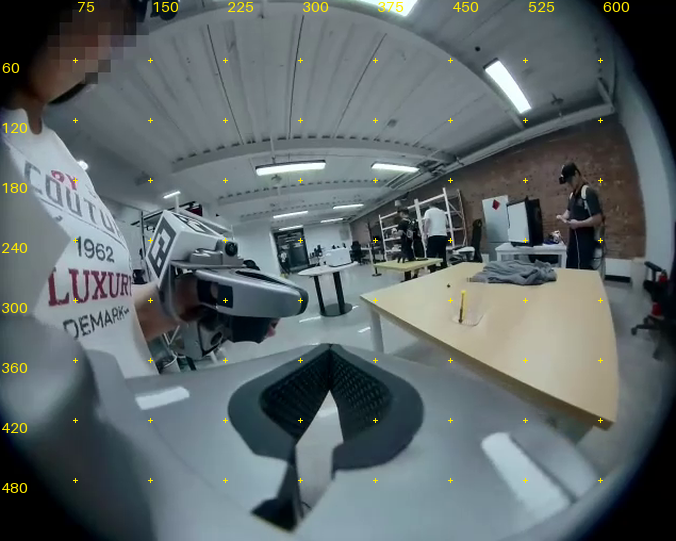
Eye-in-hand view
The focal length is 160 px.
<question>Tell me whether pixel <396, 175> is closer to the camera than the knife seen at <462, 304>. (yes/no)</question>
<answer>No</answer>
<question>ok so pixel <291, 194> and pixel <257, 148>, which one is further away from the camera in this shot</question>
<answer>Pixel <291, 194></answer>
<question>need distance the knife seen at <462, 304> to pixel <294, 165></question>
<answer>2.94 metres</answer>
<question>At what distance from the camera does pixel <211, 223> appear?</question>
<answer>2.21 metres</answer>
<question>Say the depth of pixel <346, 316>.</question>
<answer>2.52 metres</answer>
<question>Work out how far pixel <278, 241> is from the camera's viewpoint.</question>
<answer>5.22 metres</answer>
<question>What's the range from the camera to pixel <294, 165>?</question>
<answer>2.39 metres</answer>
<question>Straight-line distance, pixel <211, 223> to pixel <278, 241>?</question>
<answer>3.02 metres</answer>
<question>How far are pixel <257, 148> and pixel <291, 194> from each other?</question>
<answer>2.17 metres</answer>
